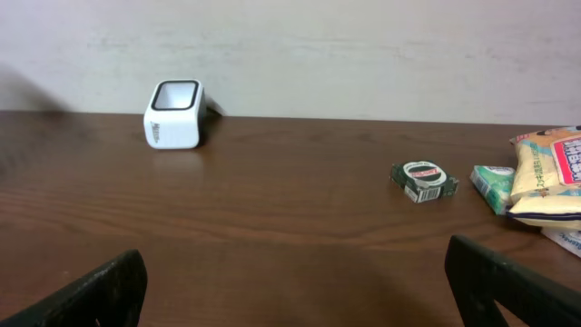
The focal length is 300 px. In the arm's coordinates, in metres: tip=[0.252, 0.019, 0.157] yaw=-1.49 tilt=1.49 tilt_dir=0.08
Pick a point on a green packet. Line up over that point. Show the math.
Green packet: pixel (493, 178)
Going straight down, the gripper lands: below the picture
Offset right in the picture: about 0.265 m
Offset up in the picture: about 0.256 m
Picture right, in the arm's axes = (cos(yaw), sin(yaw)) = (cos(-1.49), sin(-1.49)) = (0.081, -0.997)
Picture up, in the arm's axes = (-sin(yaw), cos(yaw)) = (0.997, 0.081)
Move = offset right * picture right + offset up * picture up = 0.265 * (0.081, -0.997) + 0.256 * (0.997, 0.081) = (0.277, -0.243) m
Goal = tip + move = (0.252, 0.019) + (0.277, -0.243) = (0.529, -0.224) m
Length of the move = sqrt(0.277^2 + (-0.243)^2) = 0.368 m
Lined up to begin with (within 0.02 m)? 0.368 >= 0.02, so no
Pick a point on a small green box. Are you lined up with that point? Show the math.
Small green box: pixel (420, 177)
Going straight down, the gripper lands: below the picture
Offset right in the picture: about 0.174 m
Offset up in the picture: about 0.264 m
Picture right, in the arm's axes = (cos(yaw), sin(yaw)) = (cos(-1.49), sin(-1.49)) = (0.081, -0.997)
Picture up, in the arm's axes = (-sin(yaw), cos(yaw)) = (0.997, 0.081)
Move = offset right * picture right + offset up * picture up = 0.174 * (0.081, -0.997) + 0.264 * (0.997, 0.081) = (0.277, -0.152) m
Goal = tip + move = (0.252, 0.019) + (0.277, -0.152) = (0.529, -0.133) m
Length of the move = sqrt(0.277^2 + (-0.152)^2) = 0.316 m
Lined up (within 0.02 m)? 0.316 >= 0.02, so no
